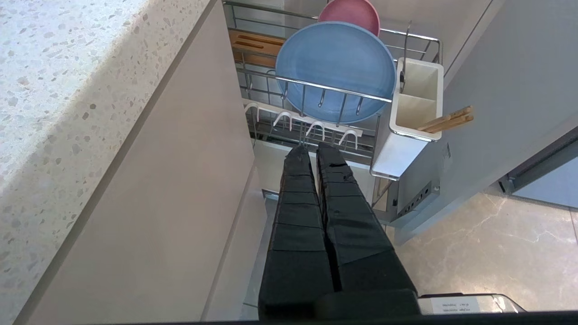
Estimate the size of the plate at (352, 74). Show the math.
Actual size ≈ 19.9 cm
Opposite edges: (275, 60), (395, 83)
Size in pixels = sqrt((395 - 275)^2 + (83 - 60)^2) = 122 px
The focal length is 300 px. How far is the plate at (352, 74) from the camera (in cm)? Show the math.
Distance from the camera = focal length * actual size / size in pixels = 300 * 19.9 / 122 = 48.9 cm
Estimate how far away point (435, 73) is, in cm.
50.7
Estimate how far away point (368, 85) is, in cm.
48.7
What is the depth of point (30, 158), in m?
0.117
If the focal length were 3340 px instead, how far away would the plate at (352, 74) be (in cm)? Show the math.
Distance from the camera = focal length * actual size / size in pixels = 3340 * 19.9 / 122 = 544.8 cm
